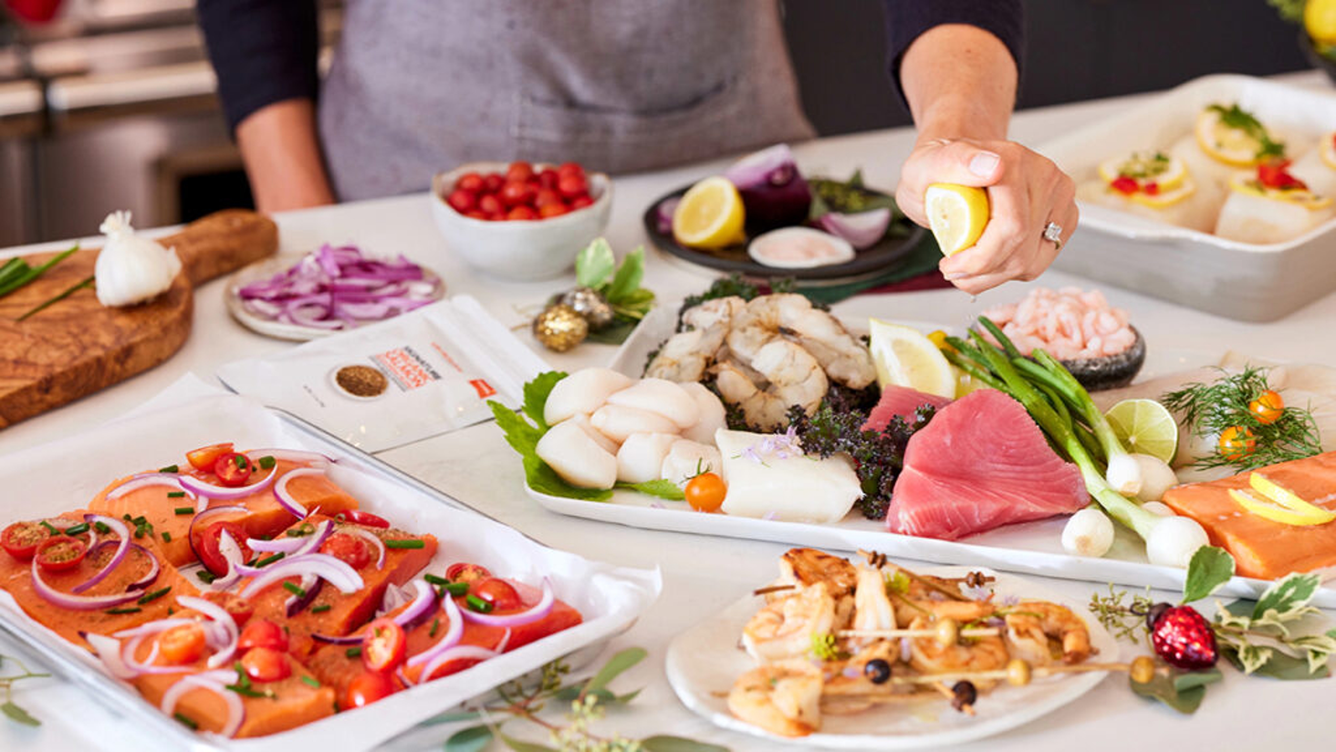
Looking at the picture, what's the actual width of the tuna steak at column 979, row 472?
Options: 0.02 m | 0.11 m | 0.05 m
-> 0.11 m
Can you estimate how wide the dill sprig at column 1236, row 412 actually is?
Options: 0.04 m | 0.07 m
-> 0.07 m
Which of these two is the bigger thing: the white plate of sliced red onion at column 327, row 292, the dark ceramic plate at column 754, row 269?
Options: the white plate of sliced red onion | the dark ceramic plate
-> the dark ceramic plate
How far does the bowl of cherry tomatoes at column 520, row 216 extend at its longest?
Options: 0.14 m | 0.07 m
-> 0.14 m
